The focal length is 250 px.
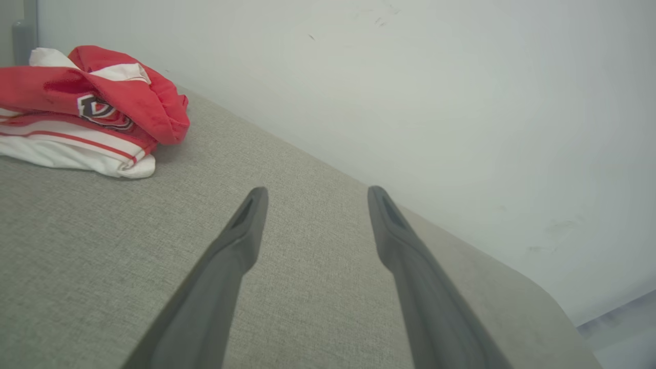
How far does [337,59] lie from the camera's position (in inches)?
21.46

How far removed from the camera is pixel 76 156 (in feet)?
0.70

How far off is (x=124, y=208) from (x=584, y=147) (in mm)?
892

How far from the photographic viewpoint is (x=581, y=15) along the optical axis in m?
0.45

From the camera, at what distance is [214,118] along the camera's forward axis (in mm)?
407

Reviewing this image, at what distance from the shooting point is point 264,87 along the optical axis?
59.1 cm

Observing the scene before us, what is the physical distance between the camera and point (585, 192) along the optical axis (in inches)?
24.92

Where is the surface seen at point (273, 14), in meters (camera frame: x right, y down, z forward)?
(-0.108, -0.339, 0.514)

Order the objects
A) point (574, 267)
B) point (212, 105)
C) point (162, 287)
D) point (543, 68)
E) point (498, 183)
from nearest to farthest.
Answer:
point (162, 287) → point (212, 105) → point (543, 68) → point (498, 183) → point (574, 267)

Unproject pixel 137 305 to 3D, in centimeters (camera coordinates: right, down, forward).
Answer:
(-13.5, 9.2, 17.3)

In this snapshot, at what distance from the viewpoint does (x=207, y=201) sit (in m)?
0.27

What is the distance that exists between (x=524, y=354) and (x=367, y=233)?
28.7 centimetres

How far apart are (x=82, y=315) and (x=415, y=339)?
0.21m

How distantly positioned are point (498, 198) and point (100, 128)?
2.698 feet

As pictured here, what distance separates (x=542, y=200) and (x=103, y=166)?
912 millimetres

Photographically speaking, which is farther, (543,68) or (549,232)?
(549,232)

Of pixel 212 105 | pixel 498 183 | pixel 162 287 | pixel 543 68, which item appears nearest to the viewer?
pixel 162 287

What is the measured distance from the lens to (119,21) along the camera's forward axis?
548 millimetres

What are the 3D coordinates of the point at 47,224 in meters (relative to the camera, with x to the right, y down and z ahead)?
(-0.212, 0.036, 0.179)

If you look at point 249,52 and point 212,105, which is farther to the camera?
point 249,52

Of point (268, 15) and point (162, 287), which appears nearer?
point (162, 287)

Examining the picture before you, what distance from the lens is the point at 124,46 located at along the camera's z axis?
574 mm

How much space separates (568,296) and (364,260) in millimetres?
1008
